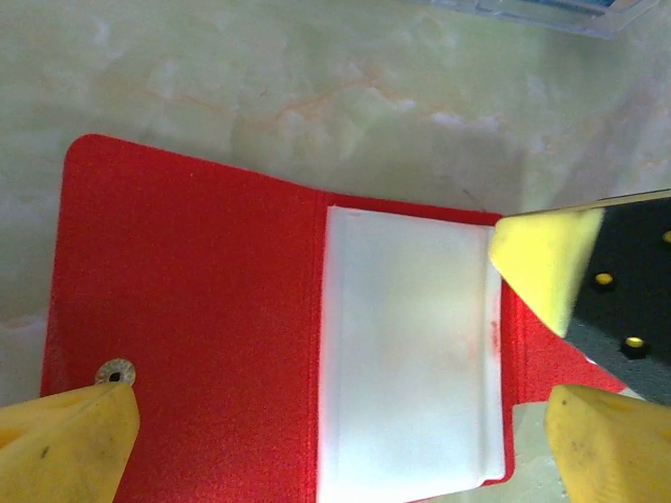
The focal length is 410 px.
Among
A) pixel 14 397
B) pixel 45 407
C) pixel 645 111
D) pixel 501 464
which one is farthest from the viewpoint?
pixel 645 111

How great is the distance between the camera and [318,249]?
137 mm

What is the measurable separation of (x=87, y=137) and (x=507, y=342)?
16.2cm

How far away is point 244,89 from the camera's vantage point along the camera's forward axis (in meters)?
0.133

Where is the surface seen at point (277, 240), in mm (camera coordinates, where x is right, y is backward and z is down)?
(-18, -130, -3)

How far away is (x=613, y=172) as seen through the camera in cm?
21.4

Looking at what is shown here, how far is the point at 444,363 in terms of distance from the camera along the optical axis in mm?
154

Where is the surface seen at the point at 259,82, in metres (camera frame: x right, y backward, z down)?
(-0.025, -0.135, -0.056)

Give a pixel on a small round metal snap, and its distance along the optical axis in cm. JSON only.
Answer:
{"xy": [113, 371], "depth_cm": 10.7}

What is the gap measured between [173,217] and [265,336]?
0.146 feet

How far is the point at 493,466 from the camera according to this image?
6.27 inches

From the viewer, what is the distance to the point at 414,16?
16.5 centimetres

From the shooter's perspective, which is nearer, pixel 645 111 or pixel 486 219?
pixel 486 219

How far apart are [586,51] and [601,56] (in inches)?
0.49

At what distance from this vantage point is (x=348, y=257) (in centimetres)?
14.4

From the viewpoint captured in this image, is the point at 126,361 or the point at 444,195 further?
the point at 444,195

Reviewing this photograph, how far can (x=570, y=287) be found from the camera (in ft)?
0.354

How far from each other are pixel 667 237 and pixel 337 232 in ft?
0.297
